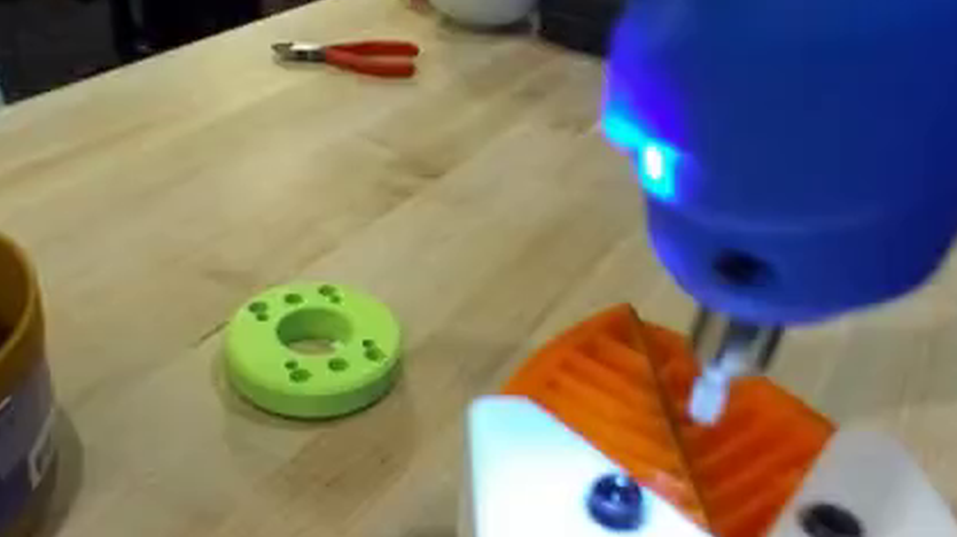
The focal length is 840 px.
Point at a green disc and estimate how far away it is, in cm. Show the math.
Location: (310, 331)
Edge pixels: (226, 349), (400, 349)
Apparent span = 400 - 226 = 174 px
Physical span ≈ 8.3 cm
Depth = focal length × physical span / apparent span = 840 × 8.3 / 174 = 40.1 cm
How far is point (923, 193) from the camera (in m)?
0.08
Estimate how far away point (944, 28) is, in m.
0.07
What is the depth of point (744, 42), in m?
0.07
